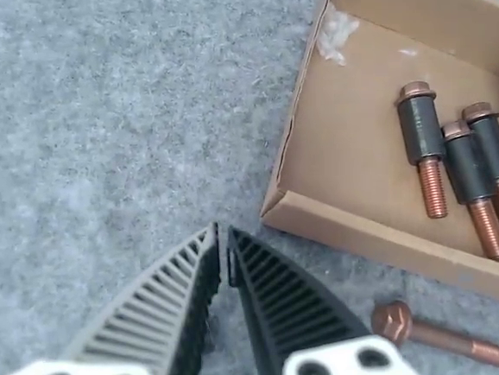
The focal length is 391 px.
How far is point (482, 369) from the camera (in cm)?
20.6
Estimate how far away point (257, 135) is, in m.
0.220
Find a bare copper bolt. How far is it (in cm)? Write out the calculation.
Location: (441, 334)
Edge pixels: (372, 311), (497, 366)
Apparent size = √((497 − 372)² + (366 − 311)²) = 137 px
Real size ≈ 7.4 cm
Depth = focal length × real size / apparent size = 391 × 7.4 / 137 = 21.1 cm
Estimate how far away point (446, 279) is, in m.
0.199
